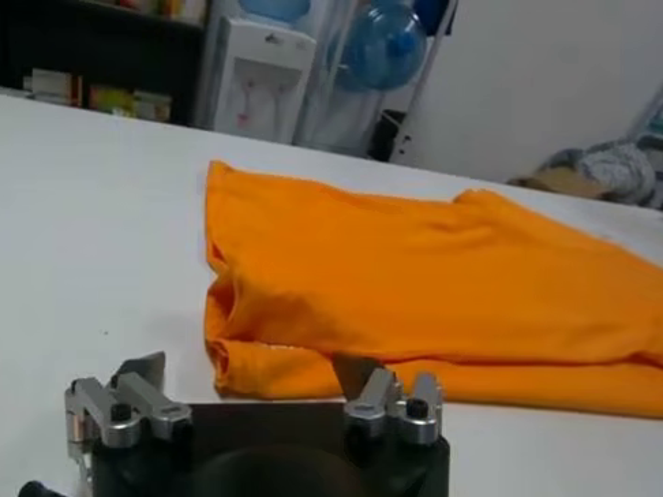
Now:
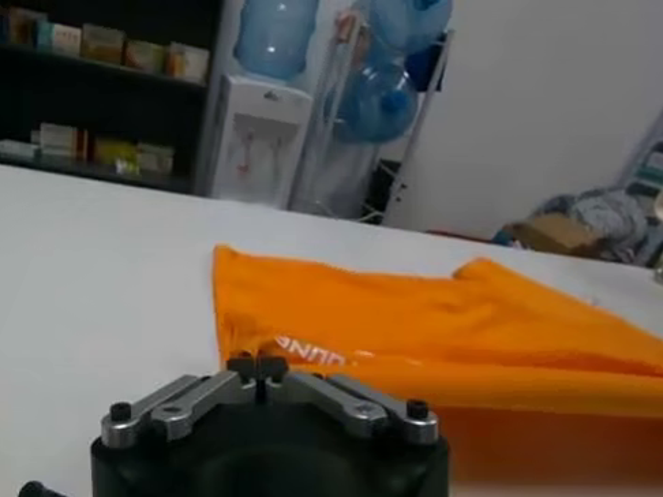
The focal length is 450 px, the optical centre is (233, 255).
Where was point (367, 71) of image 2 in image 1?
[374, 13]
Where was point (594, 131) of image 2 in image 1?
[608, 81]
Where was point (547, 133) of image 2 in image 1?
[559, 82]
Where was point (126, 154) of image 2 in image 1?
[122, 102]
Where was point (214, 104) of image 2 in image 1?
[213, 49]
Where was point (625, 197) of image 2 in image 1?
[635, 151]
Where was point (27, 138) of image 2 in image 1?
[20, 85]
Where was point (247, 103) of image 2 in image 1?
[247, 46]
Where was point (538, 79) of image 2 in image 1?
[553, 24]
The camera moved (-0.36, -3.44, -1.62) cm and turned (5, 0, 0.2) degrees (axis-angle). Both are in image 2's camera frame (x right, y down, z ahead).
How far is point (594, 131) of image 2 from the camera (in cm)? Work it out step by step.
Match in image 1: (608, 81)
Lens distortion: small
With the camera's turn undone = (608, 81) rotated by (-5, 0, -0.2) degrees = (597, 124)
Disparity in y = 124 - 131 = -7 px, too small to triangulate
Depth by eye ≈ 211.9 cm
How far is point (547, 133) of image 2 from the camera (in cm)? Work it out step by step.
Match in image 1: (559, 82)
Lens distortion: small
With the camera's turn undone = (559, 82) rotated by (-5, 0, -0.2) degrees = (549, 125)
Disparity in y = 125 - 133 = -8 px, too small to triangulate
Depth by eye ≈ 209.7 cm
